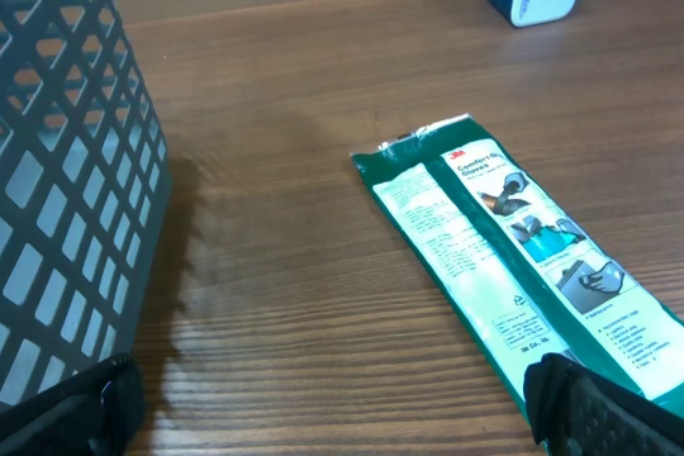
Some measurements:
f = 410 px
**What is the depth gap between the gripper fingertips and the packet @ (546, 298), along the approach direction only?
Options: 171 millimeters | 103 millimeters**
171 millimeters

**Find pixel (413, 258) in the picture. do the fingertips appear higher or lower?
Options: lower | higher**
lower

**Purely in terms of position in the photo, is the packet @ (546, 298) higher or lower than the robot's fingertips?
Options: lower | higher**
higher

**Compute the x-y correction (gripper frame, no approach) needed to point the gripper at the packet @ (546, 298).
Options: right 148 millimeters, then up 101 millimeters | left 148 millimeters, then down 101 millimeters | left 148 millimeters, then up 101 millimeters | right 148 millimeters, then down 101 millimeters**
right 148 millimeters, then down 101 millimeters

